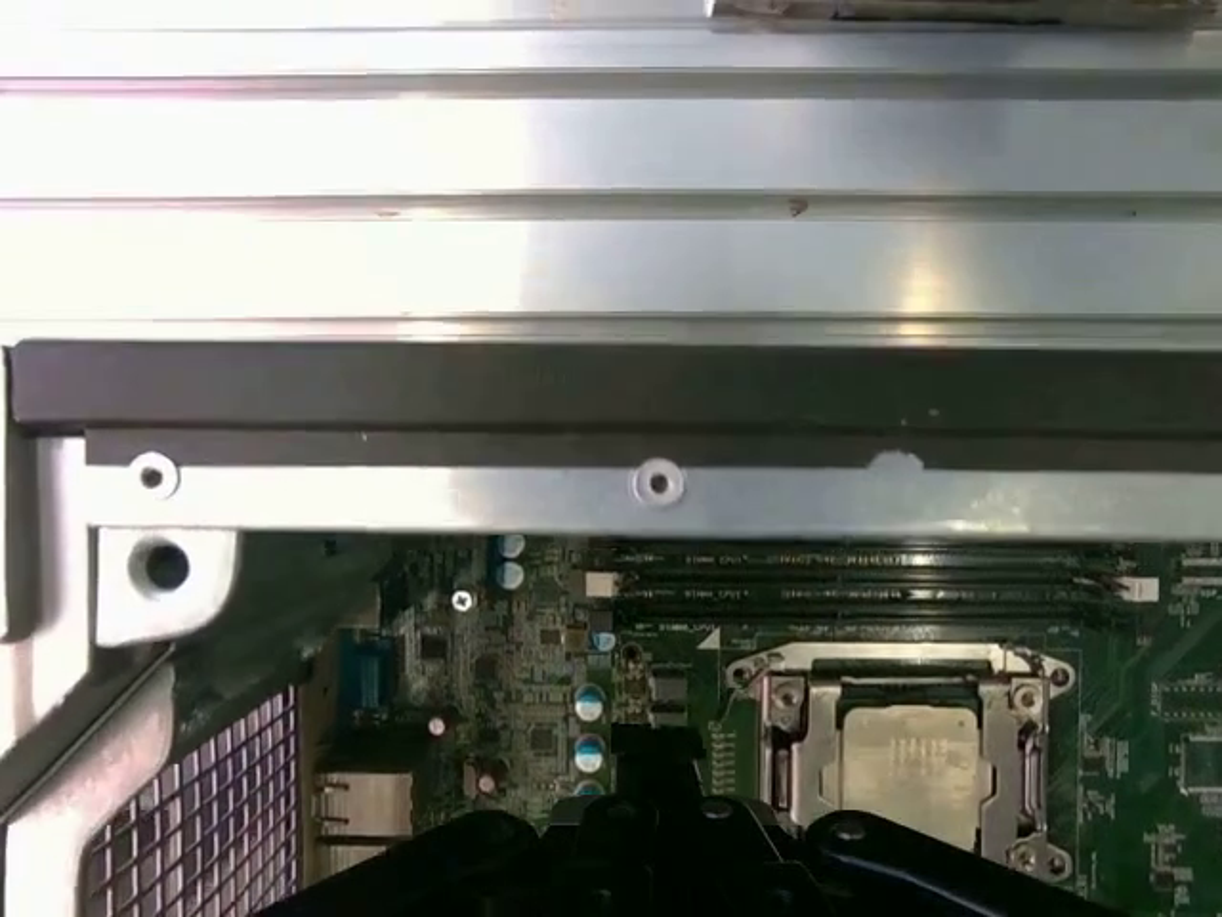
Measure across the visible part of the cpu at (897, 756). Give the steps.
Physical size ≈ 4.7 cm
Opposite edges: (840, 737), (988, 786)
Size in pixels = √((988 − 840)² + (786 − 737)²) = 156 px
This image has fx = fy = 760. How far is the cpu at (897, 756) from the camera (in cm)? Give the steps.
Distance from the camera = focal length × physical size ÷ size in pixels = 760 × 4.7 ÷ 156 = 22.9 cm
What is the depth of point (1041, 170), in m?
0.252
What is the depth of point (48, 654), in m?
0.077
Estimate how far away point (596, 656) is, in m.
0.227
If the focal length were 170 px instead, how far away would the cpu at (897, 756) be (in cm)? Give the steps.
Distance from the camera = focal length × physical size ÷ size in pixels = 170 × 4.7 ÷ 156 = 5.1 cm
